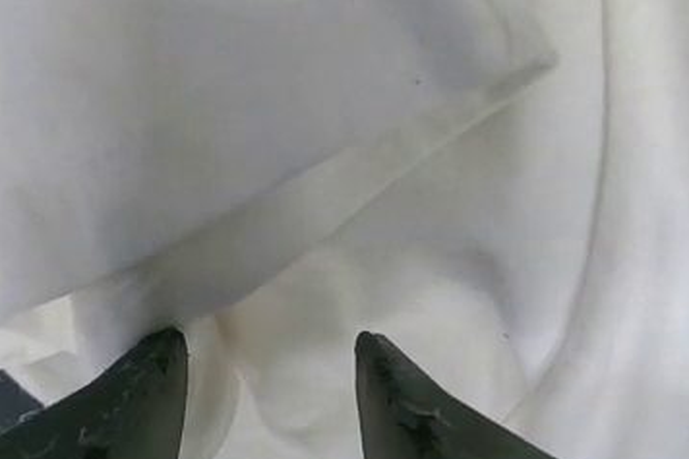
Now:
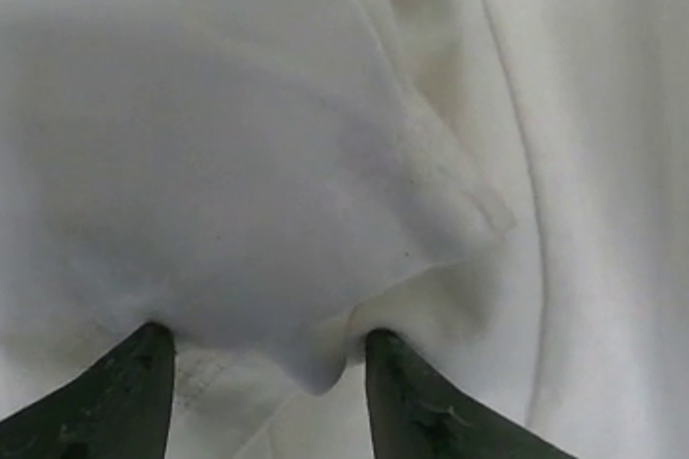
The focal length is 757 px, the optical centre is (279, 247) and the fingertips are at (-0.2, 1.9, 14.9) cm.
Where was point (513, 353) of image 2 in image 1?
[561, 208]
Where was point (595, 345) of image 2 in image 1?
[656, 206]
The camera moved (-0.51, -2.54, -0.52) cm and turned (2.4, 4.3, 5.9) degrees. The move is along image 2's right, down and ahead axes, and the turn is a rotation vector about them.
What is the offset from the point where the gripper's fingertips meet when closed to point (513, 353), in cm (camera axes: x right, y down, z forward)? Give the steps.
Same point in image 1: (561, 208)
Lens distortion: small
With the camera's turn undone = (561, 208) rotated by (-2.4, -4.3, -5.9) degrees = (494, 215)
Parallax in y = 215 - 353 = -138 px
Pixels from centre = 215 - 247 = -32 px
Depth = (focal length * move down - pixels from centre * move ahead) / parallax = (757 * (-2.54) - (-32) * (-0.52)) / (-138) = (-1922.78 - 16.64) / (-138) = -1939.42 / (-138) = 14.1 cm
Right of the camera = (x - centre x) * depth / focal length = (513 - 279) * 14.1 / 757 = 4.4 cm
Down from the camera = (y - centre y) * depth / focal length = (353 - 247) * 14.1 / 757 = 2.0 cm
From the fingertips = (right, down, depth) - fingertips = (4.4, 2.0, 14.1) - (-0.2, 1.9, 14.9) = (4.6, 0.1, -0.8) cm
Would the fingertips close on that exact spot? maybe
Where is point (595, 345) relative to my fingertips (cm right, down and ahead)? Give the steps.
Same point in image 1: (656, 206)
Lens distortion: small
With the camera's turn undone = (656, 206) rotated by (-2.4, -4.3, -5.9) degrees = (583, 204)
Parallax in y = 204 - 345 = -141 px
Pixels from centre = 204 - 247 = -43 px
Depth = (focal length * move down - pixels from centre * move ahead) / parallax = (757 * (-2.54) - (-43) * (-0.52)) / (-141) = (-1922.78 - 22.36) / (-141) = -1945.14 / (-141) = 13.8 cm
Right of the camera = (x - centre x) * depth / focal length = (595 - 279) * 13.8 / 757 = 5.8 cm
Down from the camera = (y - centre y) * depth / focal length = (345 - 247) * 13.8 / 757 = 1.8 cm
From the fingertips = (right, down, depth) - fingertips = (5.8, 1.8, 13.8) - (-0.2, 1.9, 14.9) = (6.0, -0.1, -1.1) cm
Would the fingertips close on that exact spot? no
